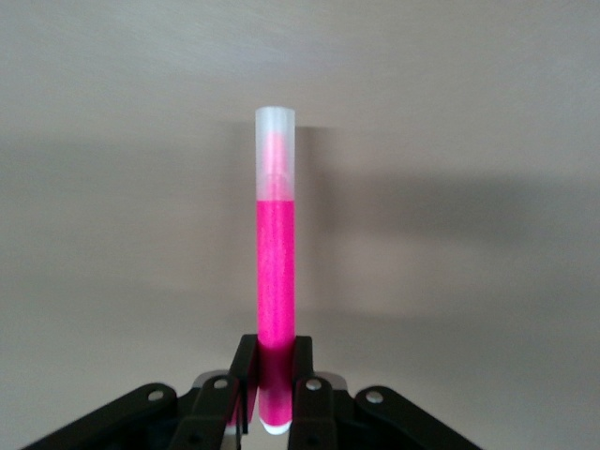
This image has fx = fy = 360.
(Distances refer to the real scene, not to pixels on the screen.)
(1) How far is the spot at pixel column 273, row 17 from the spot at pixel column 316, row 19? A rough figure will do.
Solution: It's about 2 cm.
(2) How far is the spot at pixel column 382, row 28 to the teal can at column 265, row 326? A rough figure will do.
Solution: I don't see any teal can in this image.
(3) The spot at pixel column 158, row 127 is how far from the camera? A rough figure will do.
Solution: About 18 cm.
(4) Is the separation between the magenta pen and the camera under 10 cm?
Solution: no
